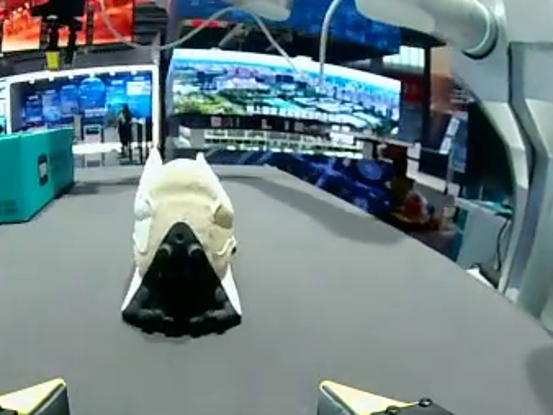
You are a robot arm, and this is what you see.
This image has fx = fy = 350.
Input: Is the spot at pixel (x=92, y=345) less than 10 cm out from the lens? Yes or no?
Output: no
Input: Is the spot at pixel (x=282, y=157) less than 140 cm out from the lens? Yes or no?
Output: no
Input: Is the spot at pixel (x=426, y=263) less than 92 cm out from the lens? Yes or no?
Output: yes
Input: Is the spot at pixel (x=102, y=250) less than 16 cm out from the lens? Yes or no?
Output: no
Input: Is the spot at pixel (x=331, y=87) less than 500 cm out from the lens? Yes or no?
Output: yes
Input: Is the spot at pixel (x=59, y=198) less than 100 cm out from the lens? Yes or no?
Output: yes
